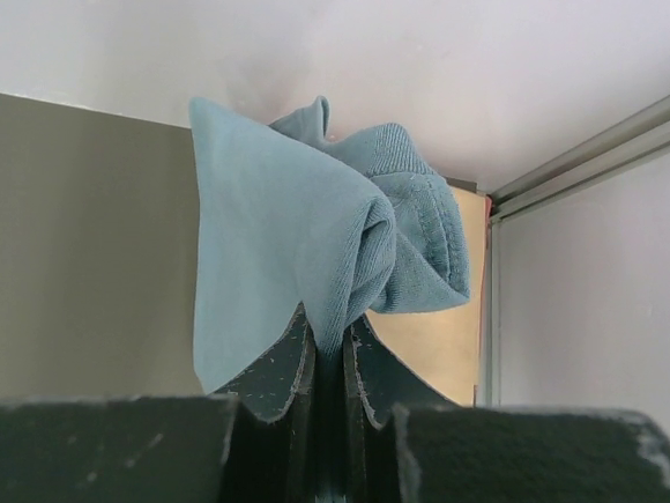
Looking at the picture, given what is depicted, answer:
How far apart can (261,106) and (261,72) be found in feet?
0.169

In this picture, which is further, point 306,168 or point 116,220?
point 116,220

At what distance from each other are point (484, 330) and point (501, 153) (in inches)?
7.97

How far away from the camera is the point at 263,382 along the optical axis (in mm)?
84

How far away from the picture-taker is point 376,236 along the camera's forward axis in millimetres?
125

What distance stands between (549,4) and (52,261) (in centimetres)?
42.3

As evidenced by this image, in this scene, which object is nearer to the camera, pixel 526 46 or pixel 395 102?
pixel 526 46

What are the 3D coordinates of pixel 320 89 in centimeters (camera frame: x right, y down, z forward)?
(-1.2, -13.1, 36.7)

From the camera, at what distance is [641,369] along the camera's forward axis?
13.84 inches

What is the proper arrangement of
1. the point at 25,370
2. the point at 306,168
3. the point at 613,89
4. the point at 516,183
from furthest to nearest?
the point at 516,183 > the point at 25,370 > the point at 613,89 > the point at 306,168

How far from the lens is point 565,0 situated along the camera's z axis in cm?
25.6

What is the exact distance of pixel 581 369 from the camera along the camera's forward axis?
1.341ft

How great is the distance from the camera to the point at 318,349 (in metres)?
0.102

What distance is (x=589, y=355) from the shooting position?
1.320ft

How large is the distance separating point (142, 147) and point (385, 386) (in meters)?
0.419

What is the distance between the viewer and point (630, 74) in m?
0.314

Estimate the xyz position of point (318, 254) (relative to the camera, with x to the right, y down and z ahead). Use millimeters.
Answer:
(-4, 1, 121)

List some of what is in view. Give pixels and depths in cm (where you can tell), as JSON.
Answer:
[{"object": "blue-grey t-shirt", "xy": [281, 257]}, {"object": "peach t-shirt", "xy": [437, 355], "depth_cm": 42.1}]
